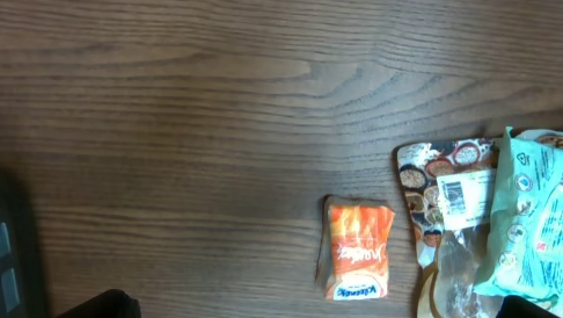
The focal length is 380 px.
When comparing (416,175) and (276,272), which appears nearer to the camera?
(416,175)

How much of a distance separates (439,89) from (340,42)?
86 mm

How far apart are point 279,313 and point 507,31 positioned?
28.9cm

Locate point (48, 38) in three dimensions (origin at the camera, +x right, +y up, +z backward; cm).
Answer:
(-16.9, 8.7, -29.2)

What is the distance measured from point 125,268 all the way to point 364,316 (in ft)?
0.650

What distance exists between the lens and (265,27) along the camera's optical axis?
11.29 inches

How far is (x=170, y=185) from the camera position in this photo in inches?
11.78

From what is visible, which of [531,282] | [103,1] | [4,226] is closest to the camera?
[531,282]

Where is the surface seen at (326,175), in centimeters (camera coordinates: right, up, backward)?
(3.6, -1.3, -29.5)

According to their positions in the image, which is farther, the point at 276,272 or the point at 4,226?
the point at 276,272

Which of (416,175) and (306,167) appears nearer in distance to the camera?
(416,175)

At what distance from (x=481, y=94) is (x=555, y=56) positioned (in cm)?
6.7

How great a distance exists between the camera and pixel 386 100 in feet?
0.948

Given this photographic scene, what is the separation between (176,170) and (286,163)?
8.5 centimetres

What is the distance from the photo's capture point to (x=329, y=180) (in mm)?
296

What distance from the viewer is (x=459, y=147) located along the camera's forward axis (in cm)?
27.1

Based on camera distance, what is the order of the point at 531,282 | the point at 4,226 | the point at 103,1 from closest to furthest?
the point at 531,282 → the point at 4,226 → the point at 103,1

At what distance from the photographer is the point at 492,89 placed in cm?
28.6

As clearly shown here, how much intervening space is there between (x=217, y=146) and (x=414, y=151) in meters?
0.150

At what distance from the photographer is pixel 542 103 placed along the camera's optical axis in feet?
0.937

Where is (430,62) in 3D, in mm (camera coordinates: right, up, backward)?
(115, 75, -286)

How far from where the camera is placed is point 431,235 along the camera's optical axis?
10.73 inches

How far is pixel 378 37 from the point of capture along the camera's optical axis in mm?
285
